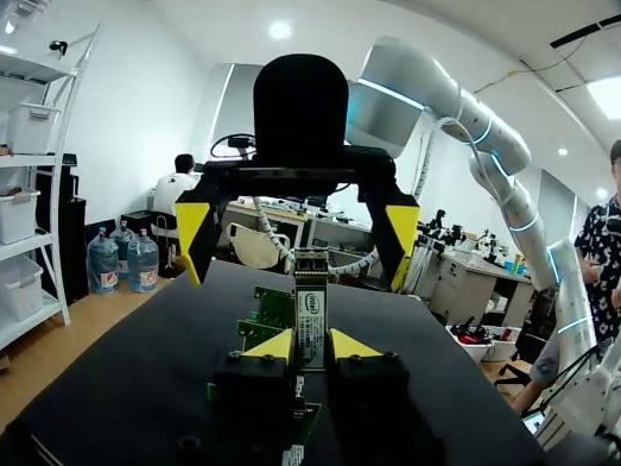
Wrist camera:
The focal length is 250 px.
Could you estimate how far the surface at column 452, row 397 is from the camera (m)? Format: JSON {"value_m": 0.297}
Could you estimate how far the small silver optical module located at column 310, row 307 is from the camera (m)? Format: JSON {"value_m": 0.106}
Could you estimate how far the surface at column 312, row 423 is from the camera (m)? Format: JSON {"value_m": 0.118}
